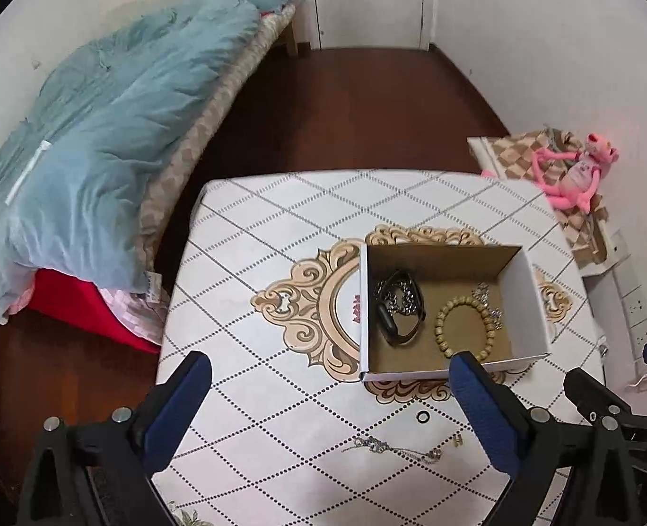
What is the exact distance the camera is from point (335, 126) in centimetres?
122.4

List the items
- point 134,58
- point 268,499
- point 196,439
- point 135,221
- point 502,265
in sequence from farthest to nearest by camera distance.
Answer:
point 134,58 > point 135,221 > point 502,265 > point 196,439 > point 268,499

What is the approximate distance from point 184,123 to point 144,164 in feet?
0.561

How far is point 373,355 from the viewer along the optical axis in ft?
0.940

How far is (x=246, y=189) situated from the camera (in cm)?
42.6

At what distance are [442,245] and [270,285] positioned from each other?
0.650 feet

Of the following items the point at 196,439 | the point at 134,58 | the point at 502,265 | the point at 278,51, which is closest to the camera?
the point at 196,439

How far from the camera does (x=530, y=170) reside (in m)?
0.697

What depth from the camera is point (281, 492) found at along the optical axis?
0.726 feet

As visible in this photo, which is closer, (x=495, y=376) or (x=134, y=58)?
(x=495, y=376)

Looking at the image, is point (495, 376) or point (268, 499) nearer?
point (268, 499)

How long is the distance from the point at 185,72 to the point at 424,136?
101.1cm

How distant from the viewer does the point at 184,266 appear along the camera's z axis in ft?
1.195

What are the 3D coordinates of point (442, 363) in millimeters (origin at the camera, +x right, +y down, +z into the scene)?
(125, 105, 275)

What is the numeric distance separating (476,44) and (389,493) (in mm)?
1861

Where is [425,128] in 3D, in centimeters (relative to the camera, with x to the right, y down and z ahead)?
(47.3, -62.8, 118.9)

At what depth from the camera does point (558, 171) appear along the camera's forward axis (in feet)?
2.189

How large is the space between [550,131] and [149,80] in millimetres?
1175

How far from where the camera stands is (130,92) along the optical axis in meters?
0.437

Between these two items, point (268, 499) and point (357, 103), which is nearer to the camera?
point (268, 499)

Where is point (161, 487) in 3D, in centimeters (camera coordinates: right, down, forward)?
(-18.7, 25.6, 21.8)

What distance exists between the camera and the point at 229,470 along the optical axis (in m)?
0.234

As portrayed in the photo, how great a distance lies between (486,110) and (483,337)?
4.716ft
